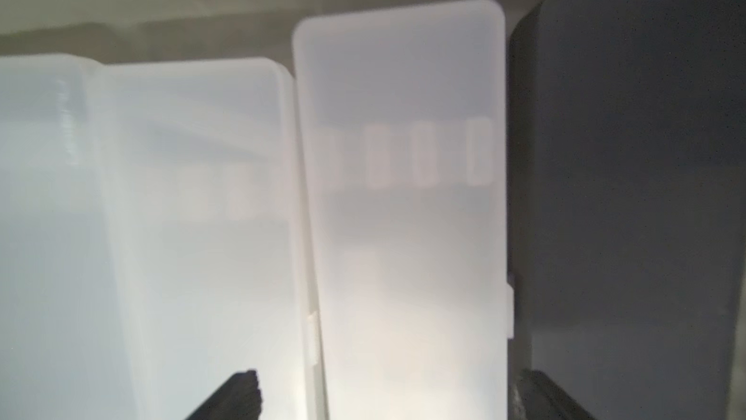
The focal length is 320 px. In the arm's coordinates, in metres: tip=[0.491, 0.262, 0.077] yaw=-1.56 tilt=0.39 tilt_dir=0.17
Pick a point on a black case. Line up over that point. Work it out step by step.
Black case: at (644, 170)
Going straight down, the gripper lands at: (378, 326)
Offset right in the picture ≈ 0.093 m
Offset up in the picture ≈ 0.063 m
Picture right, in the arm's axes = (cos(yaw), sin(yaw)) = (cos(-1.56), sin(-1.56)) = (0.011, -1.000)
Picture up, in the arm's axes = (-sin(yaw), cos(yaw)) = (1.000, 0.011)
Move = offset right * picture right + offset up * picture up = 0.093 * (0.011, -1.000) + 0.063 * (1.000, 0.011) = (0.064, -0.092) m
Target = tip + move = (0.491, 0.262) + (0.064, -0.092) = (0.555, 0.170) m
Length of the move = sqrt(0.064^2 + (-0.092)^2) = 0.112 m
Lined up before the move (within 0.02 m)? 0.112 >= 0.02, so no
